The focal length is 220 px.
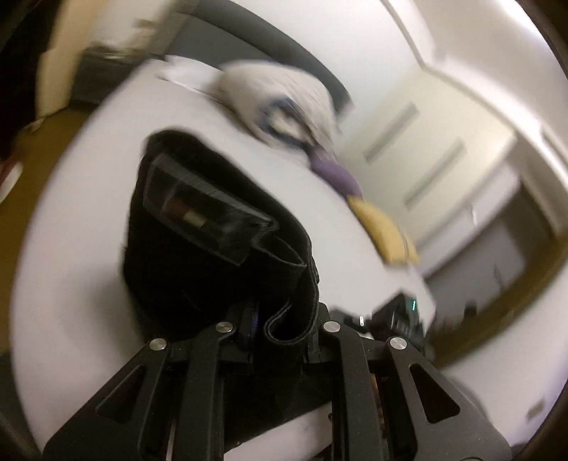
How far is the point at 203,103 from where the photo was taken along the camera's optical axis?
109.0 centimetres

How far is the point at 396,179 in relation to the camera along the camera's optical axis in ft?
8.55

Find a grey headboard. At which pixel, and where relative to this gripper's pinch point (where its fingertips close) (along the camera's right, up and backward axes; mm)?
[249,46], offset (-242, 1597, -1244)

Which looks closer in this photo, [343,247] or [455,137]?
[343,247]

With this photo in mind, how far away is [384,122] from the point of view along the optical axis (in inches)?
104.43

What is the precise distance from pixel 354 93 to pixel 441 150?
4.437 feet

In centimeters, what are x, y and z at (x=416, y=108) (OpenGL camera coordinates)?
(198.5, 174.6, -232.0)

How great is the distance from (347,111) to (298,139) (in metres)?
1.58

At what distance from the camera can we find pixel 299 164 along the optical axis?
4.352 ft

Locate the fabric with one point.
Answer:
(213, 231)

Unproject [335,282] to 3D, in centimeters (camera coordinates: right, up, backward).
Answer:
(18.6, -16.8, -68.3)

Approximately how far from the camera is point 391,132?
2.61 metres

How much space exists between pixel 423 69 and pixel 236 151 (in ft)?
11.30

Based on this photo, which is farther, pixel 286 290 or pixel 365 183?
pixel 365 183

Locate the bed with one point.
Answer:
(71,248)

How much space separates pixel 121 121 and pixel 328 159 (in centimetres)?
134.2

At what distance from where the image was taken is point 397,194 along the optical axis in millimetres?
2602

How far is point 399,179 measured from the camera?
257.6 cm

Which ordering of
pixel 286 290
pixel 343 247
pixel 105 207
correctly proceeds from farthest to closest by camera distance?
pixel 343 247
pixel 105 207
pixel 286 290

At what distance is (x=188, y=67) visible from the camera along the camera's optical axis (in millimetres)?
1159
